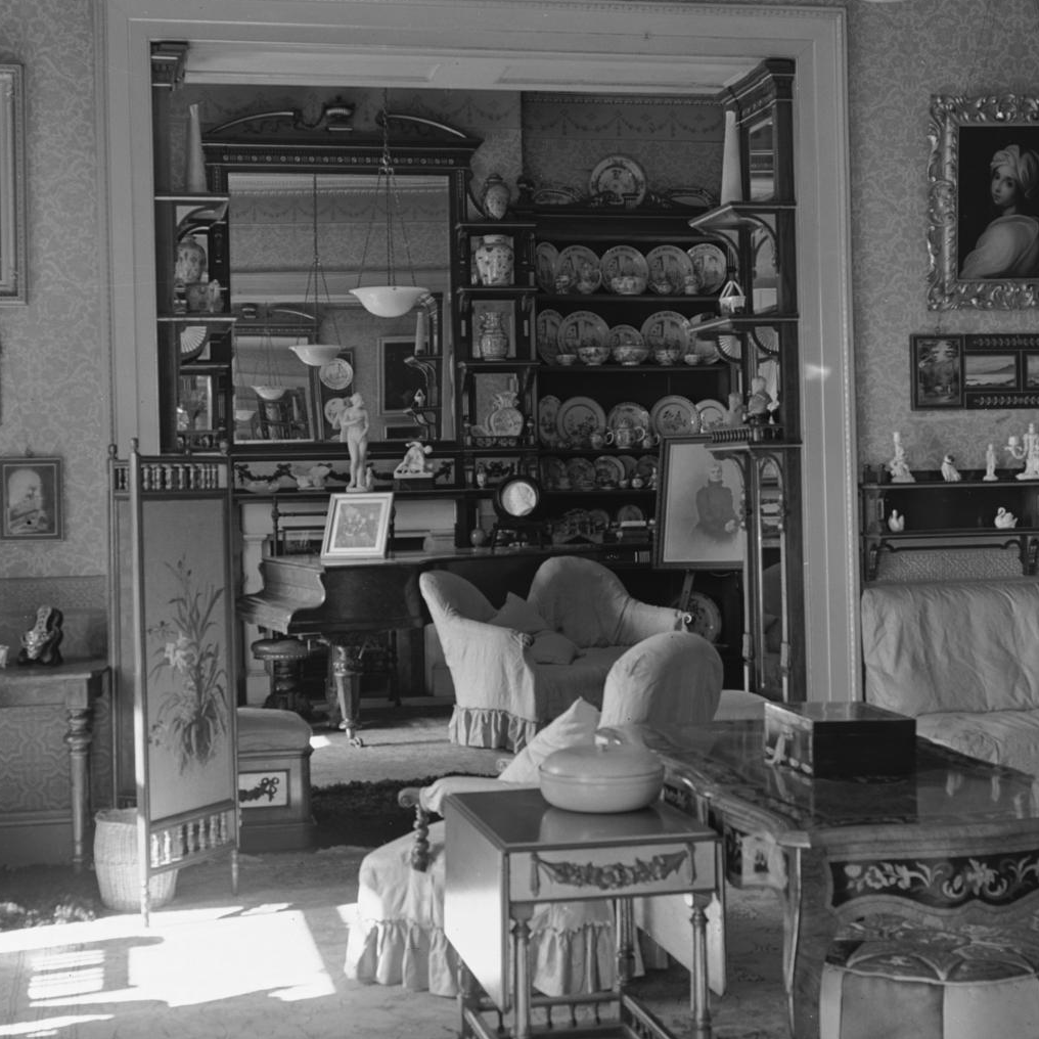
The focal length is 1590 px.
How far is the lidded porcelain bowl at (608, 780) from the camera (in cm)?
386.3
